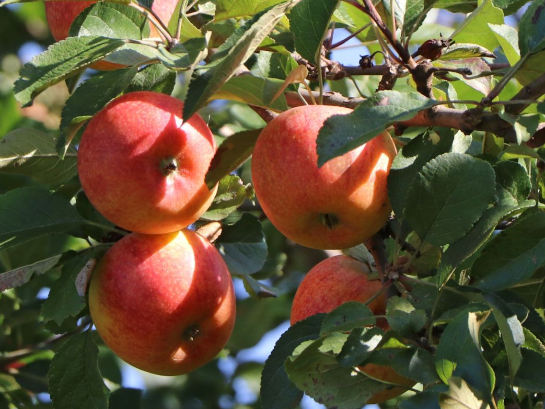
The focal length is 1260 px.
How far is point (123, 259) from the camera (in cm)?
62.6
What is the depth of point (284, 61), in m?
0.62
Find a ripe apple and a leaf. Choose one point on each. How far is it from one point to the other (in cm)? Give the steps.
Ripe apple: at (164, 300), depth ~ 62.3 cm
Leaf: at (80, 396), depth ~ 63.9 cm
Offset in the image plane ~ 6.6 cm
Depth offset = 63.9 - 62.3 = 1.6 cm
Straight-line distance = sqrt(offset in the image plane**2 + depth offset**2) = sqrt(6.6**2 + 1.6**2) = 6.8 cm
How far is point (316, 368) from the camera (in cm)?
55.9
